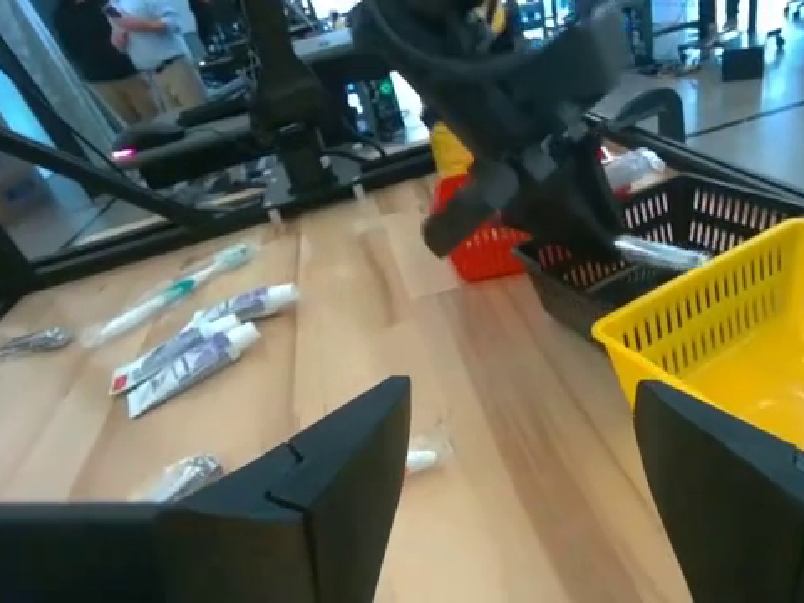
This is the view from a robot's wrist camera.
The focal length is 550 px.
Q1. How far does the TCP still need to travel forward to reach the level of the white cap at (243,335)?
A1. 27.9 cm more.

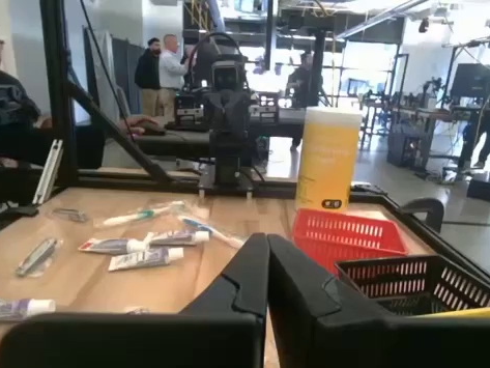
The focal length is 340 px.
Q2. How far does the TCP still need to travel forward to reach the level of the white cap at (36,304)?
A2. 18.7 cm more.

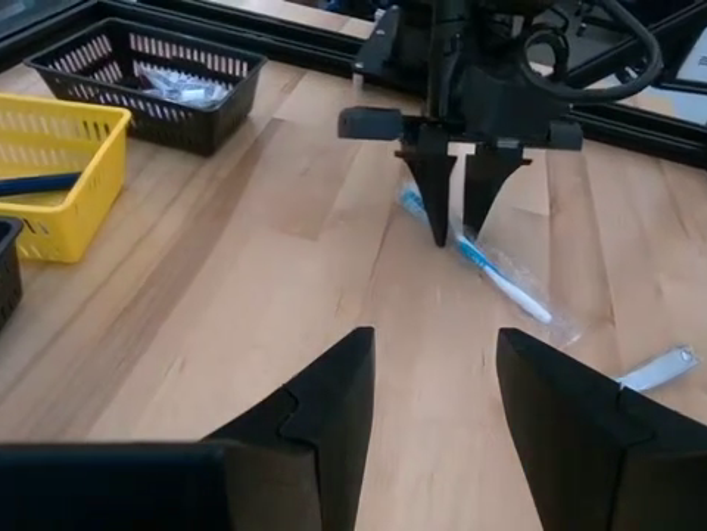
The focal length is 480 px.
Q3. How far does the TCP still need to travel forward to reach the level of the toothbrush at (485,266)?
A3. 24.4 cm more.

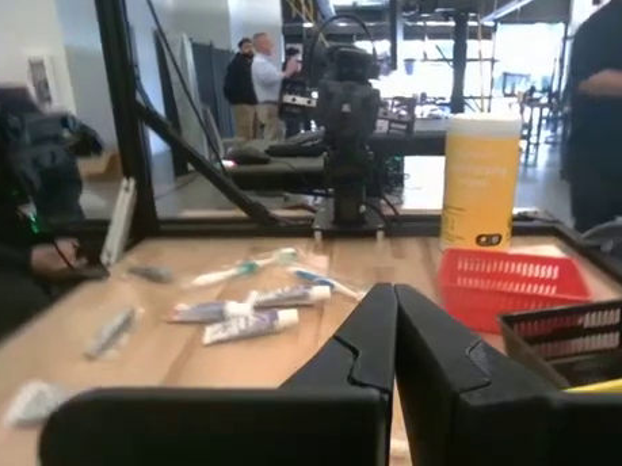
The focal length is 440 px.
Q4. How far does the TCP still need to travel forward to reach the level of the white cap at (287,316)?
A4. 31.6 cm more.

